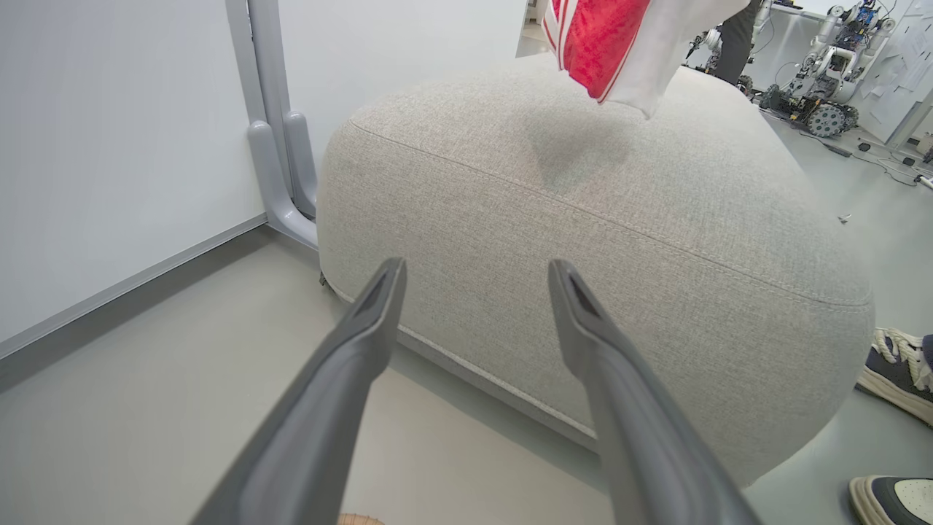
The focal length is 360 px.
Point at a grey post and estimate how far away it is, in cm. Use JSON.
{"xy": [277, 145], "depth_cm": 58.5}
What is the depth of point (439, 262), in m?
0.338
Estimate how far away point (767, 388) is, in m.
0.258
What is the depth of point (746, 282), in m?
0.256
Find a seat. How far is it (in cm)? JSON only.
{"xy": [584, 218], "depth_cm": 28.5}
